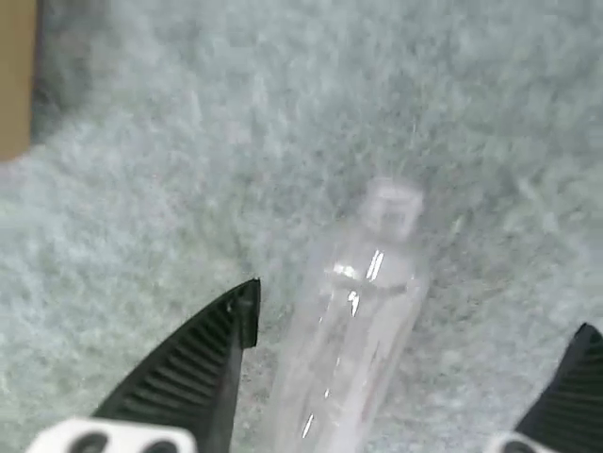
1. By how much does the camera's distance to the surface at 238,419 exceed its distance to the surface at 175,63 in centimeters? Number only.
5.8
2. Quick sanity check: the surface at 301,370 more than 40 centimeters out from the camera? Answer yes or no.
no
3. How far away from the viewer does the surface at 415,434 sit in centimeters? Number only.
20.6
